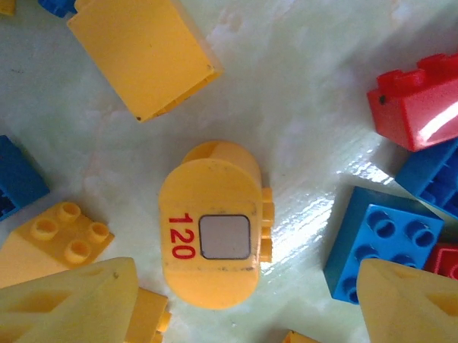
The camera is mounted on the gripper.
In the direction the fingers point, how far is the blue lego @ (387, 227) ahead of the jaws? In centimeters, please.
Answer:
Roughly 2.7 cm.
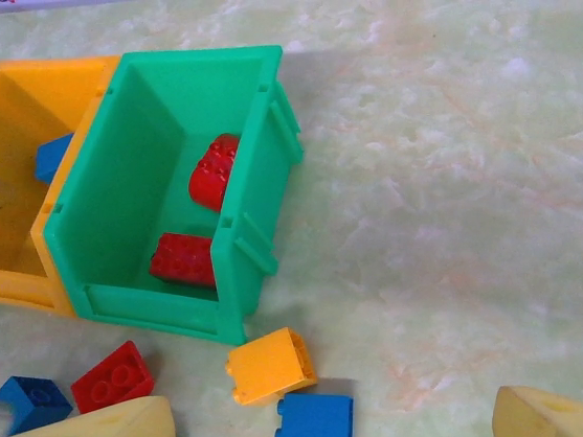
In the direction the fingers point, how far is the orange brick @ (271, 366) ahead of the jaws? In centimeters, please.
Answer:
Roughly 11.0 cm.
